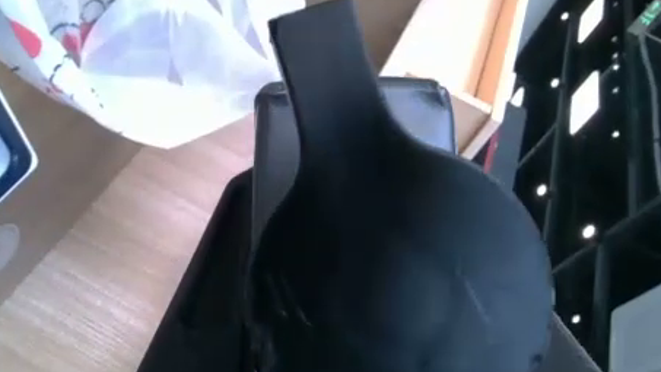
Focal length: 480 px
In the comparison between the surface at [22, 279] and the surface at [130, 193], the closer to the camera is the surface at [22, 279].
The distance from the camera to the surface at [213, 187] is 60.0 centimetres.
The distance from the camera to the surface at [67, 312] is 46.5 centimetres.
Measured in 3D, the distance from the surface at [2, 156] to the surface at [152, 274] is 26.5 centimetres.
In the depth comparison of the surface at [158, 127] and the surface at [152, 274], the closer one is the surface at [158, 127].
From where the picture was taken, the surface at [2, 156] is about 27.5 centimetres away.
